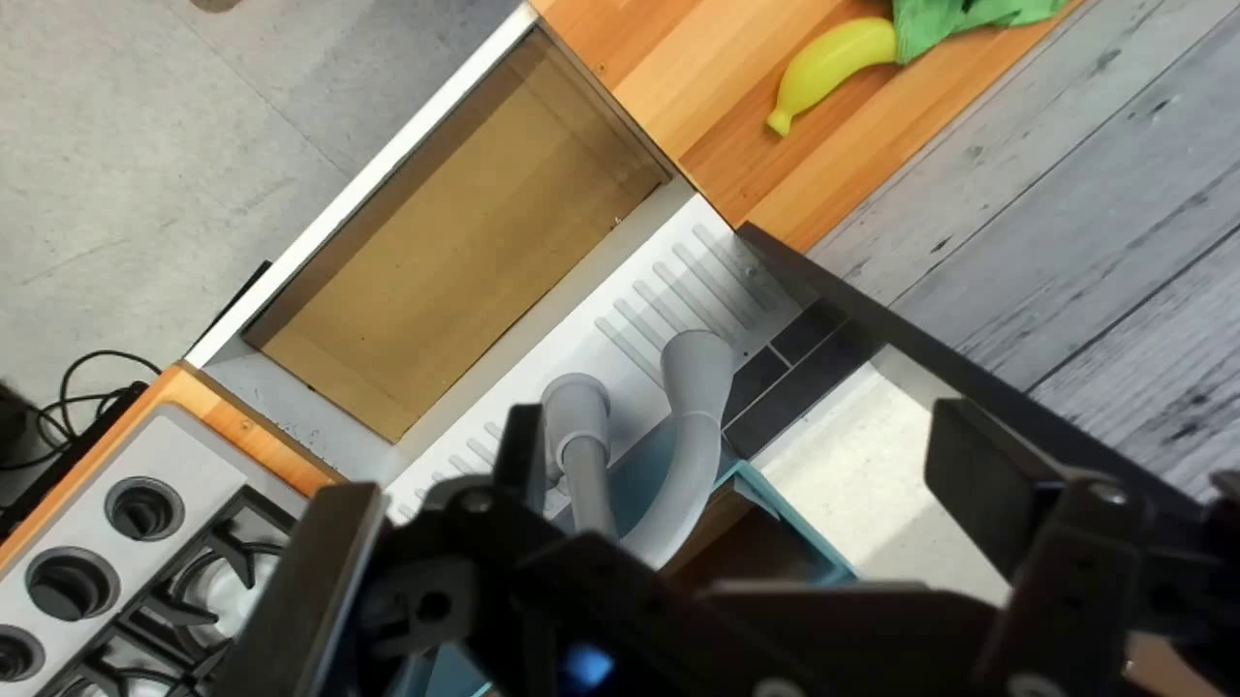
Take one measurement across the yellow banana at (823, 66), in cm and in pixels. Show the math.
True size ≈ 3.1 cm
Opposite edges: (808, 43), (837, 87)
Apparent size = √((837 - 808)² + (87 - 43)²) = 53 px
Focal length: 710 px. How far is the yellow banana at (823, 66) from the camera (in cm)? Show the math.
Depth = focal length · true size / apparent size = 710 · 3.1 / 53 = 41.5 cm
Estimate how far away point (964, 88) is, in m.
0.462
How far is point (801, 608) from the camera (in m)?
0.094
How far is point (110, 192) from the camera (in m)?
0.966
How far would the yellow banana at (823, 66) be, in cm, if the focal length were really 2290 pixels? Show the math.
Depth = focal length · true size / apparent size = 2290 · 3.1 / 53 = 133.9 cm
